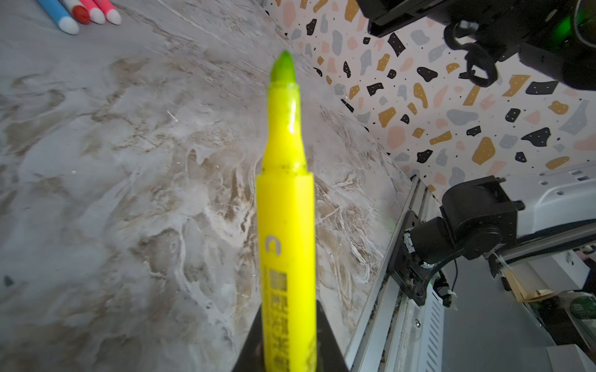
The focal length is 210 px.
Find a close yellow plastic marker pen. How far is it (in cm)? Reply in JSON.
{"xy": [284, 181], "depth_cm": 5.1}
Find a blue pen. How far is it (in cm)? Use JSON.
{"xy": [63, 14], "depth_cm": 21.7}
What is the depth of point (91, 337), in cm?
12.7
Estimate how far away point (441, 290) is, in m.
0.378
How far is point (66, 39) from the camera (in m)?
0.221
